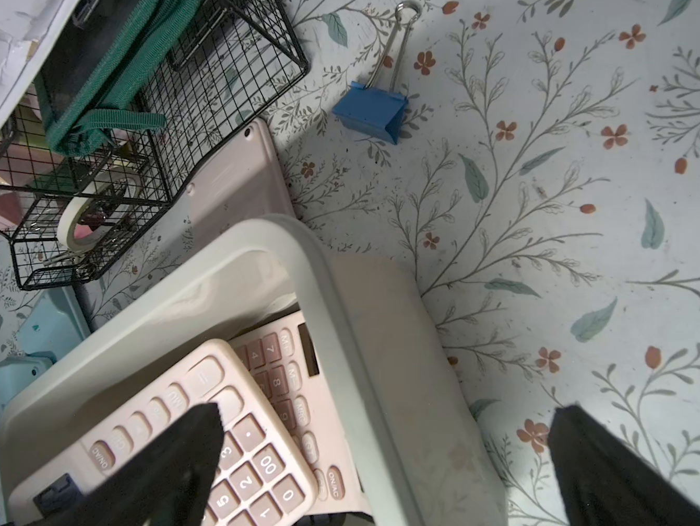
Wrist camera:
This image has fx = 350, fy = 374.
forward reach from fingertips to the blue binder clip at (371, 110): 21 centimeters
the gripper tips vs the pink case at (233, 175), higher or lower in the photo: lower
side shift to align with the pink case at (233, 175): left 15 centimeters
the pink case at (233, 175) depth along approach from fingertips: 25 centimeters
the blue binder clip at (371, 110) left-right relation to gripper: left
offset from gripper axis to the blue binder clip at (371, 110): left 1 centimeter, up 4 centimeters
